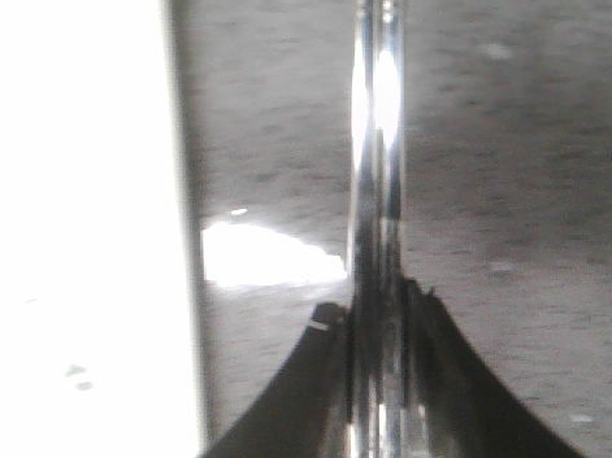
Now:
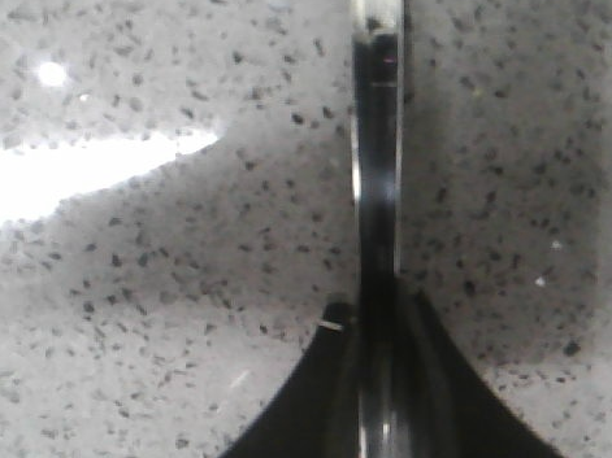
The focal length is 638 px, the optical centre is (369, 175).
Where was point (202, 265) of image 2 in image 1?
out of view
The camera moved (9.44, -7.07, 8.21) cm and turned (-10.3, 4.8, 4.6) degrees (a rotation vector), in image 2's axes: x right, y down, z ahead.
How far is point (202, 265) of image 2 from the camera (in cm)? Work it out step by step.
In image 1: out of view, so can't triangulate
Depth by eye ~ 12.0 cm
